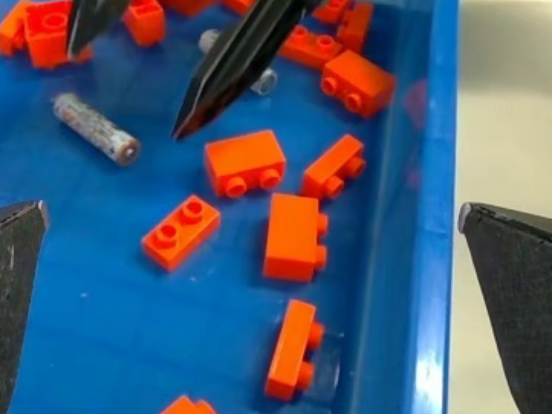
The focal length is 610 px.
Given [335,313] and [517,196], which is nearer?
[335,313]

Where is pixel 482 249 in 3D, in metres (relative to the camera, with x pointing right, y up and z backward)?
(0.032, -0.007, -0.101)

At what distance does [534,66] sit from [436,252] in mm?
204

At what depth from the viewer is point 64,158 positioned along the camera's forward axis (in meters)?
0.260

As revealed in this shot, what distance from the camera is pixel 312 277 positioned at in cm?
23.4

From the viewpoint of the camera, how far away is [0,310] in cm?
7.7

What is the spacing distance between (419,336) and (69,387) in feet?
0.379

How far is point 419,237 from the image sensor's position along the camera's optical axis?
0.187 metres

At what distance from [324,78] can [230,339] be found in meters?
0.139

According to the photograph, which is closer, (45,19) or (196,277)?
(196,277)

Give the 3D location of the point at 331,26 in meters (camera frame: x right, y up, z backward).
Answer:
(0.029, 0.098, -0.330)

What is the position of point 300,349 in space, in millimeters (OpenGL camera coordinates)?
(7, -46, -202)

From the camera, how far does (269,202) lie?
0.832 feet

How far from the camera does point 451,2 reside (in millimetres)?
263

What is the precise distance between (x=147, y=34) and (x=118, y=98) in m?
0.040

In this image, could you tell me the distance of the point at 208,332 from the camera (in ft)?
0.713

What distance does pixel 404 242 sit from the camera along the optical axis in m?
0.199

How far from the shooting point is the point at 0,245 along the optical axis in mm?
77

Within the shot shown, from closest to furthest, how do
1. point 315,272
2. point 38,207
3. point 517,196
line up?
1. point 38,207
2. point 315,272
3. point 517,196

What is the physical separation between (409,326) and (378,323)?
3.3cm

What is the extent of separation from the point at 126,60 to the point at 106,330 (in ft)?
0.492

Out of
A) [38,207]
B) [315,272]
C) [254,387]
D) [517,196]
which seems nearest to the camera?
[38,207]

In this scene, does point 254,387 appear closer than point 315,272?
Yes
